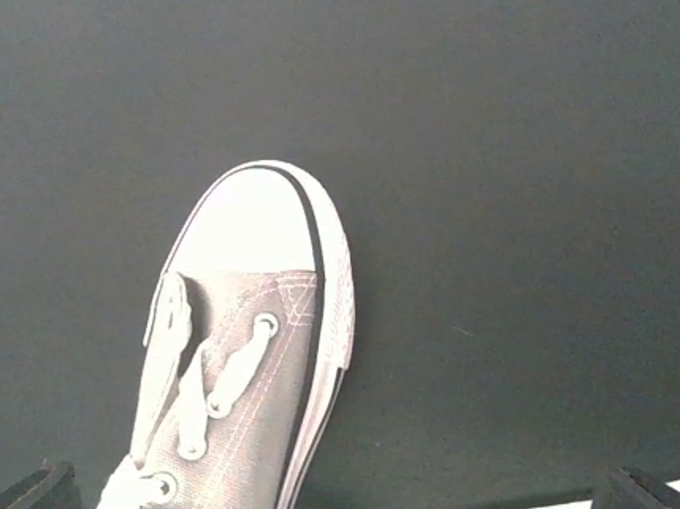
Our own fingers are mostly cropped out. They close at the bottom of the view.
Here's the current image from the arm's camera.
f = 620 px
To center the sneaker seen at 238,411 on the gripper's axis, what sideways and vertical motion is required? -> Go 3.2 cm to the left and 6.1 cm down.
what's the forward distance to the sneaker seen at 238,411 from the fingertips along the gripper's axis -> I'd say 10.1 cm.
